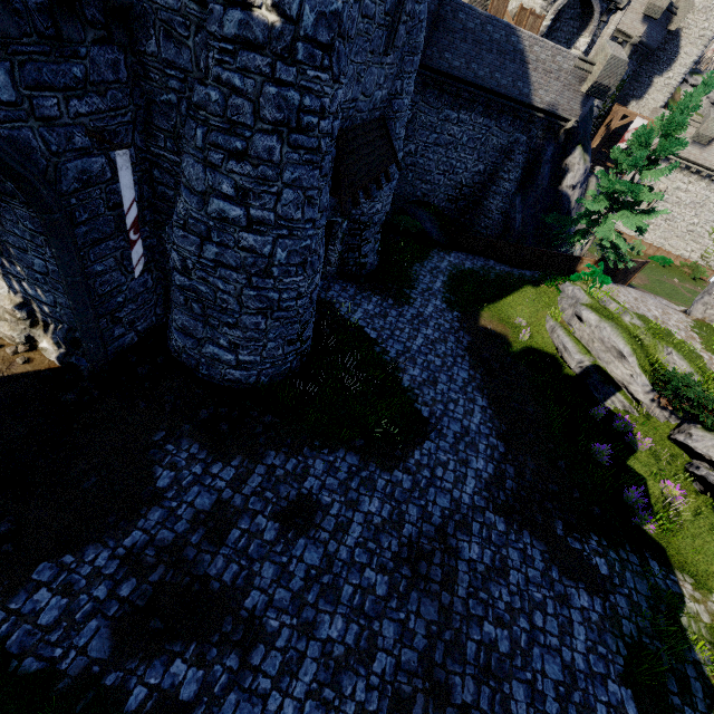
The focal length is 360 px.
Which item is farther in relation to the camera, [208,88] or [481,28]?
[481,28]

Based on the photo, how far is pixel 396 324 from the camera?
50.1ft

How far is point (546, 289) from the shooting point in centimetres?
1919

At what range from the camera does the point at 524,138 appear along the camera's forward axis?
22.0 meters

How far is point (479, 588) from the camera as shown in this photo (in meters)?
8.41

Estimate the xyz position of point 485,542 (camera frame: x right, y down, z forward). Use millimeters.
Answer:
(3375, 4866, 9352)

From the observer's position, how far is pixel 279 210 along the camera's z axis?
25.6 feet

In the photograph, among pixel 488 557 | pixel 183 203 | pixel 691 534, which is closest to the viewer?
pixel 183 203

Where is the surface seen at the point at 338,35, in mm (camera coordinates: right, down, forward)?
(-332, -5800, 6434)

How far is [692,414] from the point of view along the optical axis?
13.5m

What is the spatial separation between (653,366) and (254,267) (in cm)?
1588

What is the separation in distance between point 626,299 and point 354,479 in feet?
61.9

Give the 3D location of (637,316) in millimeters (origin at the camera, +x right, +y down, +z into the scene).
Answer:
(13607, -1975, 17312)

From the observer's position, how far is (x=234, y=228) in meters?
7.96

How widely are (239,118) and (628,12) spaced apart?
41563mm

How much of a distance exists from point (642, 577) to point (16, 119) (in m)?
16.8

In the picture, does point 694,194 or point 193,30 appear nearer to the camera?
point 193,30

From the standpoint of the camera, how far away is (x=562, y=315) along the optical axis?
17.6 meters

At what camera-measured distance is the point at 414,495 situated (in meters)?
9.86

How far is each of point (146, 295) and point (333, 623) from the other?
9706 millimetres

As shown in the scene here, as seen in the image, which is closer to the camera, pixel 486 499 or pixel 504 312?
pixel 486 499

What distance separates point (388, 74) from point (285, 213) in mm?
7744

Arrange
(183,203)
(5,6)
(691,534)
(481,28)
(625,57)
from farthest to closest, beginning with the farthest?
(625,57)
(481,28)
(691,534)
(183,203)
(5,6)
